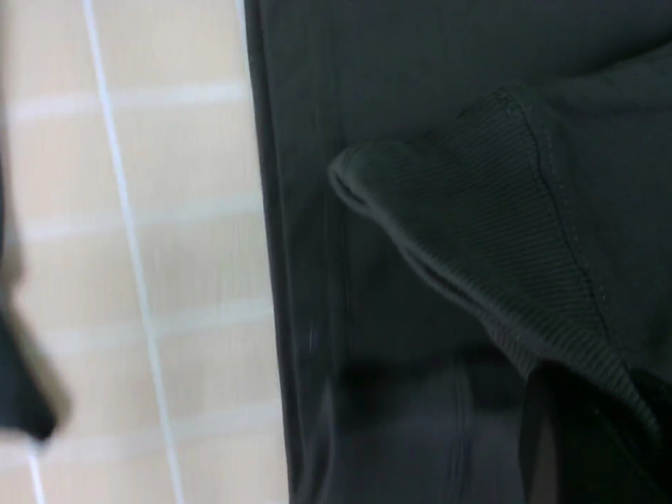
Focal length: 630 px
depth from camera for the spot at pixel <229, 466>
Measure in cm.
22.0 cm
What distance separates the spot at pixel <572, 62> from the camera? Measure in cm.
21.5 cm
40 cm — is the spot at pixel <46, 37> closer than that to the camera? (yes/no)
Yes
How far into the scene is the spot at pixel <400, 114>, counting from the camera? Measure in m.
0.207 m
